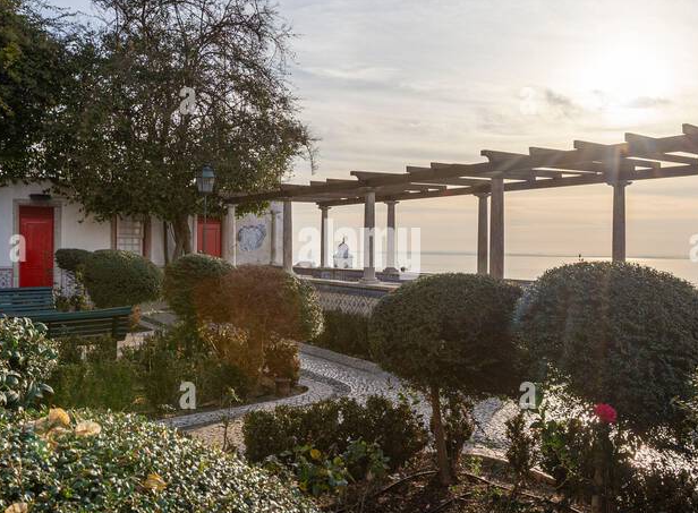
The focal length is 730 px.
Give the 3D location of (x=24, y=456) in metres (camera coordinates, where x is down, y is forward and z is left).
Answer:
(0.56, 2.02, 0.91)

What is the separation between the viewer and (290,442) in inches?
216

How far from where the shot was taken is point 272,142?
2121 centimetres

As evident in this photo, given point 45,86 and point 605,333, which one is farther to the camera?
point 45,86

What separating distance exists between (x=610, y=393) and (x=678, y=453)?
639 millimetres

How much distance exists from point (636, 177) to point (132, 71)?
13313mm

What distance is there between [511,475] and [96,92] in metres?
17.0

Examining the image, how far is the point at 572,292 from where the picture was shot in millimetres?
4836

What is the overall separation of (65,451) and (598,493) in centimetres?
361

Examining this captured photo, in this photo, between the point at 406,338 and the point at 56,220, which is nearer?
the point at 406,338

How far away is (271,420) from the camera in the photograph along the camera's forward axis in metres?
5.75

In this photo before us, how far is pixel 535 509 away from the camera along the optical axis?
16.2 ft

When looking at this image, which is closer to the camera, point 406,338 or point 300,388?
point 406,338

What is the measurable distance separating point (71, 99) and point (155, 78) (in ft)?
7.39

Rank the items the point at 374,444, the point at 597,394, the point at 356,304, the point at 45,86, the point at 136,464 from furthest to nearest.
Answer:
the point at 45,86 > the point at 356,304 > the point at 374,444 > the point at 597,394 > the point at 136,464

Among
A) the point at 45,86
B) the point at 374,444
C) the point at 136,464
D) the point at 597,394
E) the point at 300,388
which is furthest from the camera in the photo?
the point at 45,86

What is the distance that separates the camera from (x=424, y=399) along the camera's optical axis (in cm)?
622

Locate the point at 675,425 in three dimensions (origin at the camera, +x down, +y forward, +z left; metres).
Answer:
(1.05, 4.41, -2.02)

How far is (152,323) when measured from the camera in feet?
51.2

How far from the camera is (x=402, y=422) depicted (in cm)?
595

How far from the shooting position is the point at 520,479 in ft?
17.7

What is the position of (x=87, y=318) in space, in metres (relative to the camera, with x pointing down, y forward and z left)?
(0.84, 9.60, 3.43)

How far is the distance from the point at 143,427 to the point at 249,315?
7017 mm
